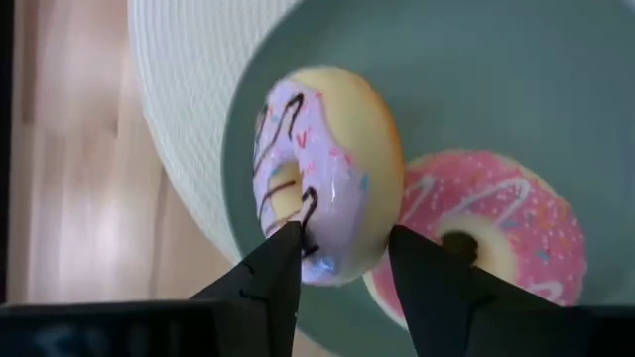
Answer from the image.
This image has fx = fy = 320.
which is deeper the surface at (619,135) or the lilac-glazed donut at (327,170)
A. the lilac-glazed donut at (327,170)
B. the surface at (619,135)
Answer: B
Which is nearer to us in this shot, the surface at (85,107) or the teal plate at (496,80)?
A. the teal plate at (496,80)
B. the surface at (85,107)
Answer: A
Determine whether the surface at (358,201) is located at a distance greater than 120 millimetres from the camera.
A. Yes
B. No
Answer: B
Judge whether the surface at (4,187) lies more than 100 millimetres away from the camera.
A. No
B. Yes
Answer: B
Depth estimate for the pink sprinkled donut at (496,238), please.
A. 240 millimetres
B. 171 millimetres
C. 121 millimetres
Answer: C
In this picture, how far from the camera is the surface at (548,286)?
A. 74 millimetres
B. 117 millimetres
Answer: B
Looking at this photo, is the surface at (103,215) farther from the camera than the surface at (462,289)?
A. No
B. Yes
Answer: B
